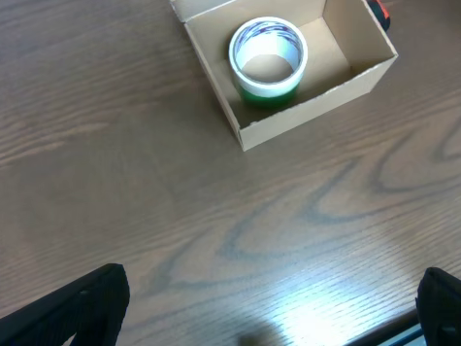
What advance is still needed to bring the fingertips level with the white tape roll in inches? Answer in JSON.
Answer: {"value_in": 13.8}
to get to the box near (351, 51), which way does the gripper go and how far on each axis
Give it in inches. Answer in JSON. Positive means right and down and forward.
Answer: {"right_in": 4.2, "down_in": -1.3, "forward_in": 14.6}
hand lined up w/ the white tape roll to within 0.85 inches? Answer in JSON.
Answer: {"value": false}
